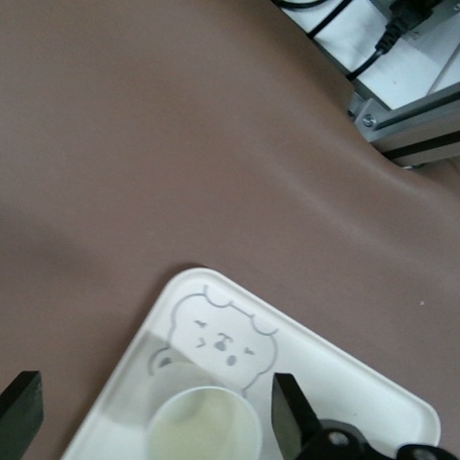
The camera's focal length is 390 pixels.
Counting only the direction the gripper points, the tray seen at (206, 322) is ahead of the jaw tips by 164 mm.
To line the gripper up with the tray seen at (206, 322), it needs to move 31 mm to the right.
